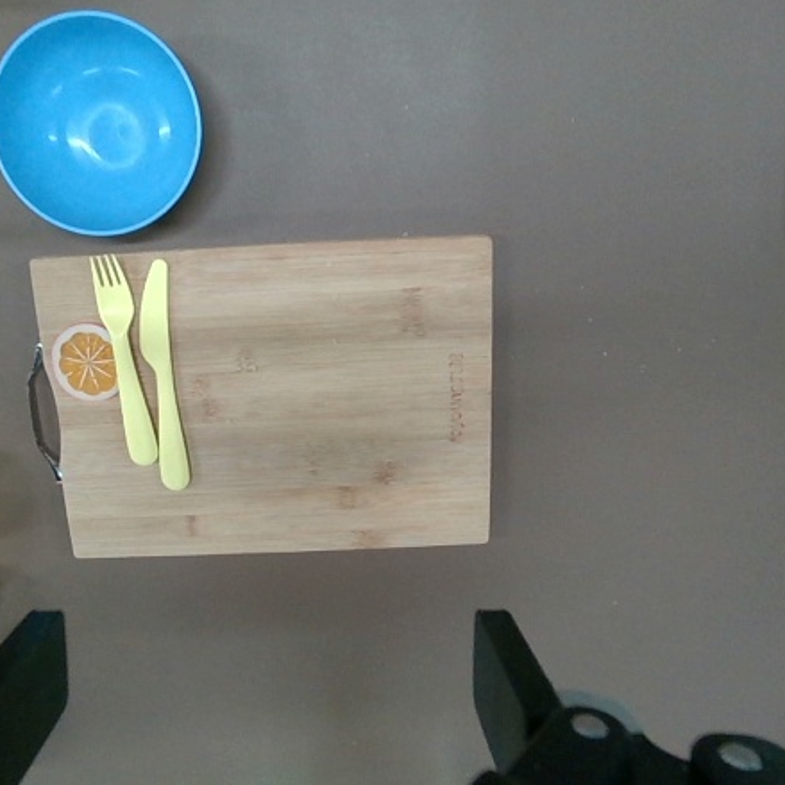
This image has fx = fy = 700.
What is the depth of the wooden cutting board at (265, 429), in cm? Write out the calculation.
Actual size ≈ 23.8 cm
Edges: (258, 246), (270, 552)
Apparent size = √((270 − 258)² + (552 − 246)²) = 306 px
Distance from the camera = focal length × actual size / apparent size = 700 × 23.8 / 306 = 54.4 cm
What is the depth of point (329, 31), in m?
0.467
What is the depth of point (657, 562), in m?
0.556
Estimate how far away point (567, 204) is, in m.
0.491
